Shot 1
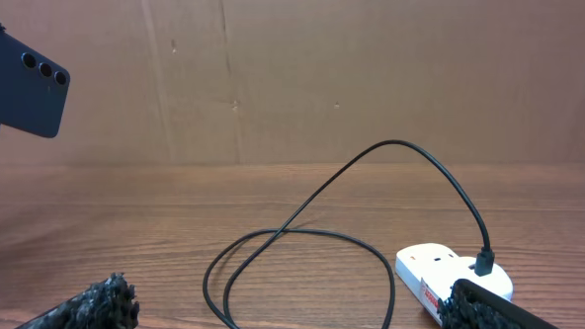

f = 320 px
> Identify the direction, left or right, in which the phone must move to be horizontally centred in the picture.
right
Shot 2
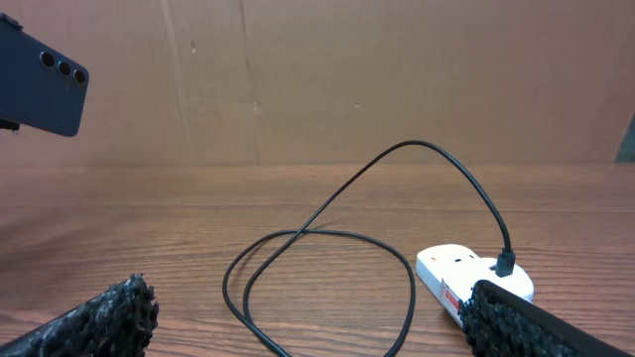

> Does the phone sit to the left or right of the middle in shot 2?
left
